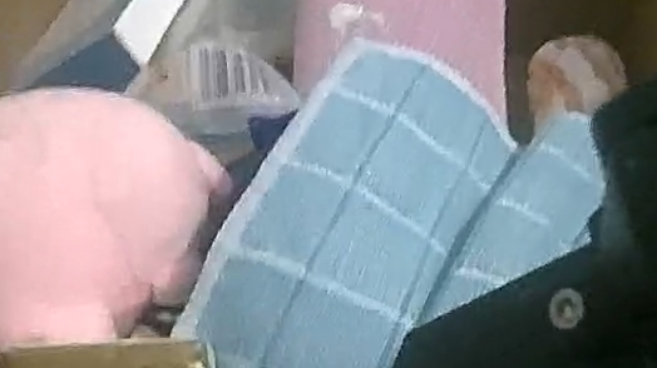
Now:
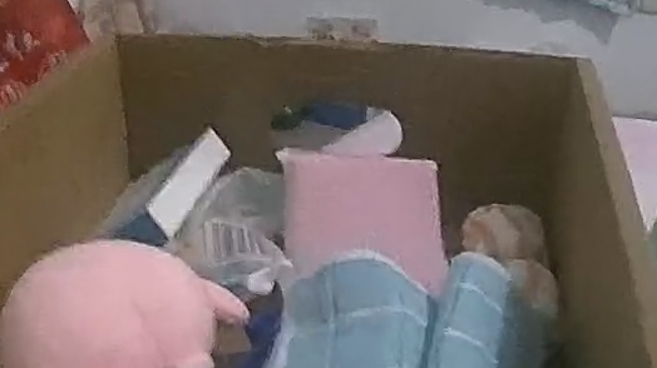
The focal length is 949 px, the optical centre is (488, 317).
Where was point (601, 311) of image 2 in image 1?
out of view
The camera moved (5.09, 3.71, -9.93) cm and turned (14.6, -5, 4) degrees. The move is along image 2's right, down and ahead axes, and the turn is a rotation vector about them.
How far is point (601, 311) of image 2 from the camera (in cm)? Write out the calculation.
Match in image 1: out of view, so can't triangulate
Depth by eye ≈ 30.9 cm
